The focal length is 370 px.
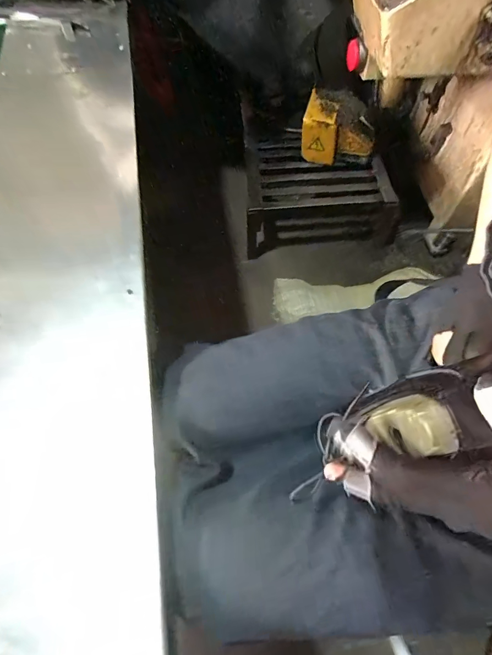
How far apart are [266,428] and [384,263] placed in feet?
3.478

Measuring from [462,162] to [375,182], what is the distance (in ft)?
0.842

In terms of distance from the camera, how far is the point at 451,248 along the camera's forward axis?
1216 mm

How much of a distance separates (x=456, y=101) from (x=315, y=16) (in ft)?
1.576

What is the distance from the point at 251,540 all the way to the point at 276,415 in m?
0.113

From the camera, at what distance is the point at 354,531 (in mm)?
357

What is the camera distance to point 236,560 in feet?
1.130

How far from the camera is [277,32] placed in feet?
2.917

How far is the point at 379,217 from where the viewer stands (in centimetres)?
125.9

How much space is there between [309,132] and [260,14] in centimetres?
32.9

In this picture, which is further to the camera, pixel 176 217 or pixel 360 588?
pixel 176 217

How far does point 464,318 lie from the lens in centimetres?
33.7

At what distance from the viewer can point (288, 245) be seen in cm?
130.3

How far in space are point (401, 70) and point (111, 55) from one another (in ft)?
1.907

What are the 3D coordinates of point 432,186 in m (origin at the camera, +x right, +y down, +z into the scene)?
(0.634, -0.482, 1.172)

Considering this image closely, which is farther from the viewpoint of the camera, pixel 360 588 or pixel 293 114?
pixel 293 114

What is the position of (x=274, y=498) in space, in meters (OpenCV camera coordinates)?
(0.029, 0.162, 0.371)

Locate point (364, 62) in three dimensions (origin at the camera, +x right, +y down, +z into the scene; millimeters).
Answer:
(288, -646, 819)

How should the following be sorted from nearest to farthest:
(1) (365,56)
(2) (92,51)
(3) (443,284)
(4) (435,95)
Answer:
(3) (443,284), (2) (92,51), (1) (365,56), (4) (435,95)

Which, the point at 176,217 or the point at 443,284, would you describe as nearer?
the point at 443,284

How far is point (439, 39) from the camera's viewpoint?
25.11 inches

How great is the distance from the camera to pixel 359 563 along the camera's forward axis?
34.6cm

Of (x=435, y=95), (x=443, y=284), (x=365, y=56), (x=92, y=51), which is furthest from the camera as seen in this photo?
(x=435, y=95)
